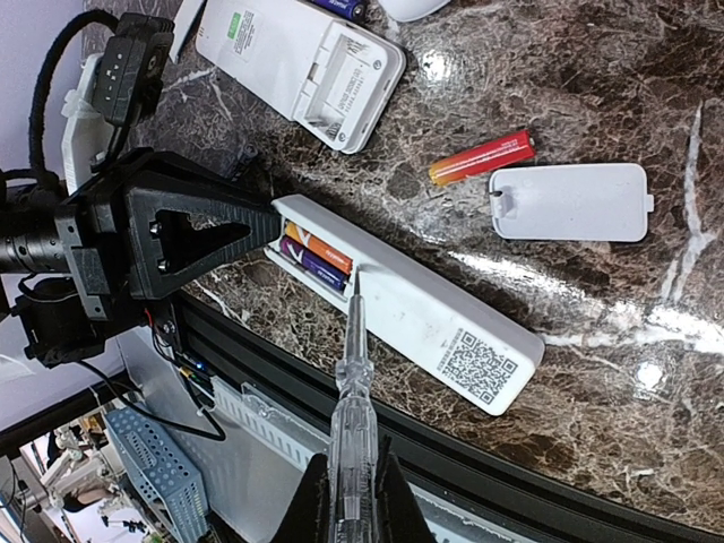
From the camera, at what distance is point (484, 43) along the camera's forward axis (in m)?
0.124

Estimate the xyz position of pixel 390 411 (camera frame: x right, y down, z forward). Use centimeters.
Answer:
(2.3, 8.2, 21.8)

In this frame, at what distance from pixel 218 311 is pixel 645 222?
296mm

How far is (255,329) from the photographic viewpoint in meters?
0.280

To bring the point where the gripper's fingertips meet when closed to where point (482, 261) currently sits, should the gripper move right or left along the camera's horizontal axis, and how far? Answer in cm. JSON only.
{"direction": "right", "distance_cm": 5.5}

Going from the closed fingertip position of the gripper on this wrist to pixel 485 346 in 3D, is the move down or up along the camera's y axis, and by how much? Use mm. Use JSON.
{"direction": "up", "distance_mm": 23}

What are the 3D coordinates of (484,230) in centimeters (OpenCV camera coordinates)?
(5.4, -1.7, 15.1)

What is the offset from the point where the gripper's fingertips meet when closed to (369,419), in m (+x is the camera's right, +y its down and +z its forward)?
(0.004, -0.015, 0.000)

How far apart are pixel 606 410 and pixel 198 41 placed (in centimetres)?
29.5

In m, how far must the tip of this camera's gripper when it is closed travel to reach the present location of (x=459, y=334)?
0.075

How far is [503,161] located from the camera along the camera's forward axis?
0.129m

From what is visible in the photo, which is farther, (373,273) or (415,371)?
(415,371)

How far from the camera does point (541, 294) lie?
0.144 m

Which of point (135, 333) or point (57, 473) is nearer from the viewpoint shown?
point (135, 333)

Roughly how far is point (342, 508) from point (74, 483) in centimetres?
128.4

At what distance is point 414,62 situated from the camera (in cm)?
14.4

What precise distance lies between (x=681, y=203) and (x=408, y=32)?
125mm

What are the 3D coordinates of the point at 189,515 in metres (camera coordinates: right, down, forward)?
(-0.285, 0.428, 0.549)

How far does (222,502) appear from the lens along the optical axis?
20.74 inches

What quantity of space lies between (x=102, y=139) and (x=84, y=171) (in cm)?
1.9

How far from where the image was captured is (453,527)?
0.699 ft

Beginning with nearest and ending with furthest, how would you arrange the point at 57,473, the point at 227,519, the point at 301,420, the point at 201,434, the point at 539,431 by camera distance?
the point at 539,431
the point at 301,420
the point at 201,434
the point at 227,519
the point at 57,473

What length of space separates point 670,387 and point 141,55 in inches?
10.32

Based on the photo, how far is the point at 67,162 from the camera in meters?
0.147

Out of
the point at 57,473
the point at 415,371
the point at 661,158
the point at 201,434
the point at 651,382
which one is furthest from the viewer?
the point at 57,473

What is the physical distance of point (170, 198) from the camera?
0.163 m

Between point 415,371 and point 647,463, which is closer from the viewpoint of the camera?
point 647,463
